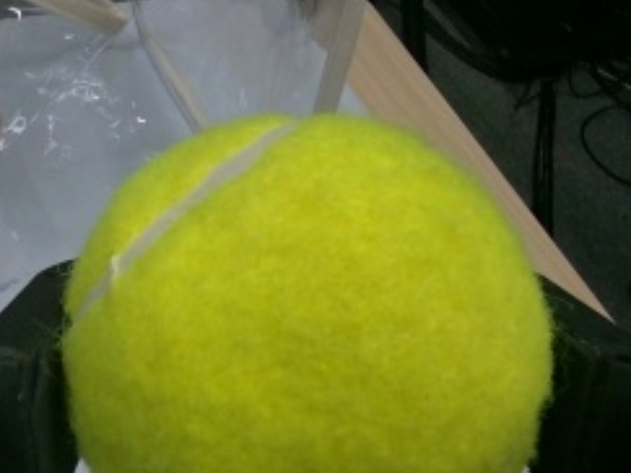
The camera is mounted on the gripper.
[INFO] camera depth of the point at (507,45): 1.593 m
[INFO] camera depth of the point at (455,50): 1.605 m
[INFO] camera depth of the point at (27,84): 0.368 m
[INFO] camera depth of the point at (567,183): 1.446 m
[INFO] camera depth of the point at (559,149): 1.506 m
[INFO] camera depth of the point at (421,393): 0.061 m
